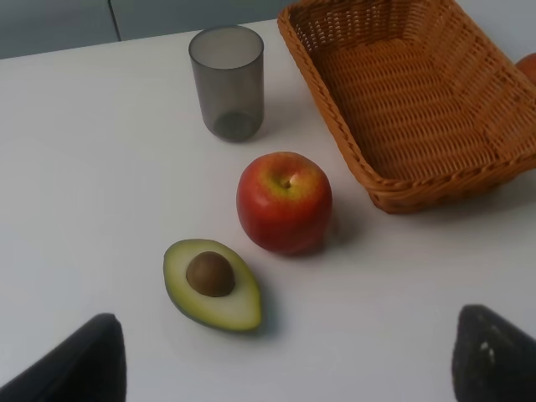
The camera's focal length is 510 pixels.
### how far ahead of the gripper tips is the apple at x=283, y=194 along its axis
The forward offset of the apple at x=283, y=194 from the gripper's fingertips along the gripper's pointing direction is 25.0 cm.

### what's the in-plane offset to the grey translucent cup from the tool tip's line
The lateral and vertical move bringing the gripper in line with the grey translucent cup is 4.4 cm left and 1.8 cm up.

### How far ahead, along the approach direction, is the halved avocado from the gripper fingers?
The along-axis distance from the fingertips to the halved avocado works out to 20.3 cm.

